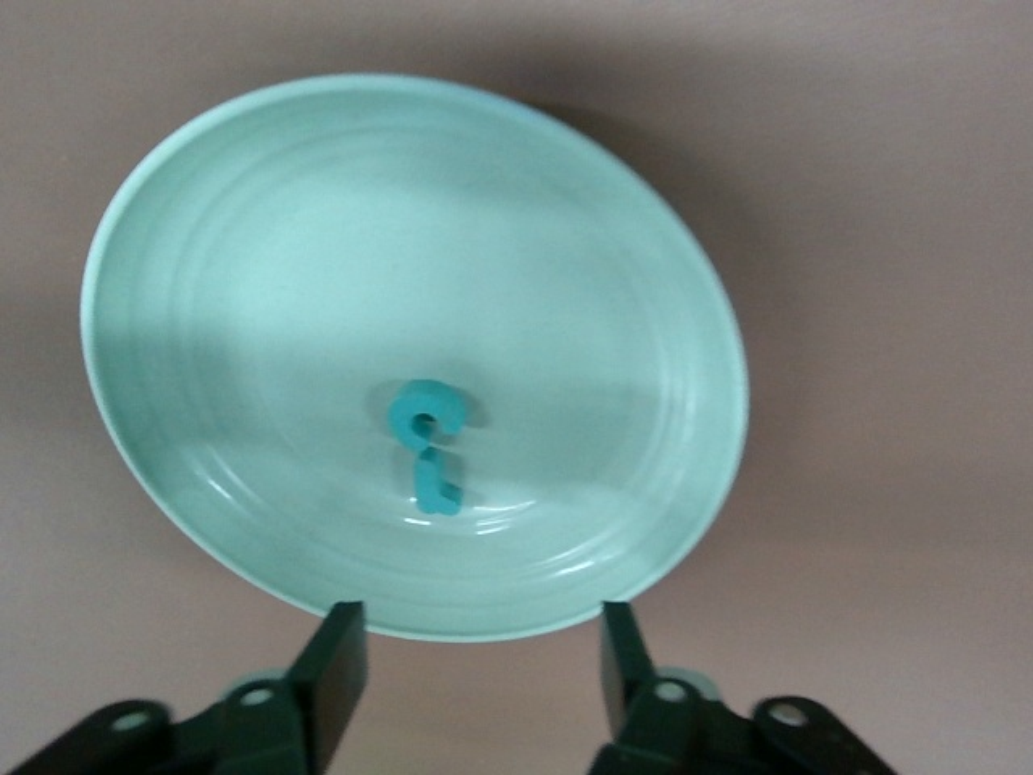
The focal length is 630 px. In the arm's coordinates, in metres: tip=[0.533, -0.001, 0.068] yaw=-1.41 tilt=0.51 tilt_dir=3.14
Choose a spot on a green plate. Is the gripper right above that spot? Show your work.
Green plate: at (244, 226)
Spot straight below the gripper: (508, 463)
Gap right in the picture ≈ -0.074 m
Gap up in the picture ≈ 0.085 m
Picture right, in the arm's axes = (cos(yaw), sin(yaw)) = (cos(-1.41), sin(-1.41)) = (0.160, -0.987)
Picture up, in the arm's axes = (-sin(yaw), cos(yaw)) = (0.987, 0.160)
Move = gap right * picture right + gap up * picture up = -0.074 * (0.160, -0.987) + 0.085 * (0.987, 0.160) = (0.072, 0.087) m
Target = tip + move = (0.533, -0.001) + (0.072, 0.087) = (0.605, 0.086) m
Length of the move = sqrt(0.072^2 + 0.087^2) = 0.113 m
Lined up (within 0.02 m)? 0.113 >= 0.02, so no
